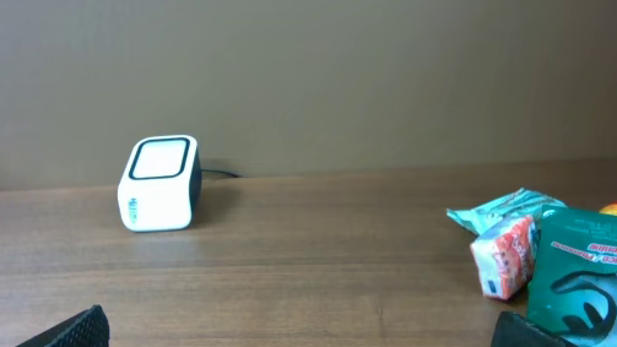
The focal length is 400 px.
**Question:** Report the depth value at the spot at pixel x=493, y=152.
**Answer:** That's 0.639 metres.

**Question:** How far off is the spot at pixel x=440, y=297 from whoever took this picture?
**Answer:** Maybe 0.369 metres.

**Question:** The spot at pixel x=247, y=227: less than 0.7 metres from camera?
**Answer:** Yes

**Question:** How far is the spot at pixel x=241, y=4 from where the picture was taken?
**Answer:** Somewhere near 0.543 metres.

**Question:** Judging from the image, how far is the spot at pixel x=241, y=4 from the spot at pixel x=602, y=0?
**Answer:** Around 0.489 metres, point to point.

